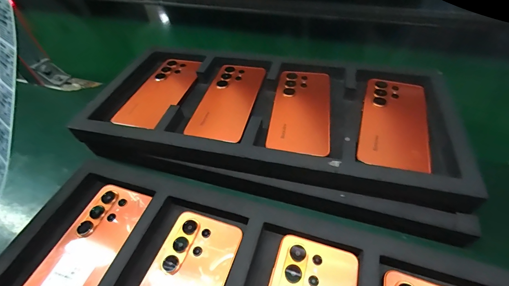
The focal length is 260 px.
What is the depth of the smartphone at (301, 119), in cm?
36.3
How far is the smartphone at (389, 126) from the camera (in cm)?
33.7
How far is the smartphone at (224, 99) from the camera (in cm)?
38.2
